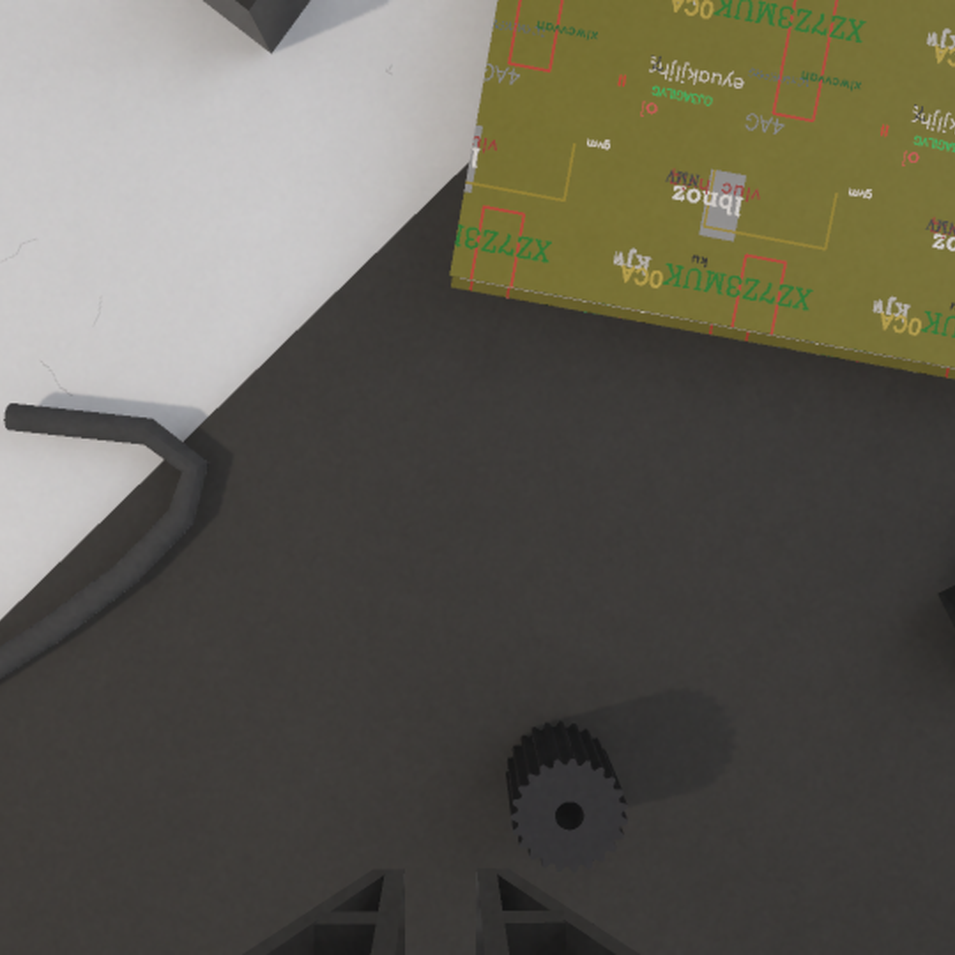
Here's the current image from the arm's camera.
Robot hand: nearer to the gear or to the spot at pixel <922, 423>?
gear

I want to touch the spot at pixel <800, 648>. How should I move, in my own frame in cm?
right: 7.7 / up: 1.0 / forward: 8.9

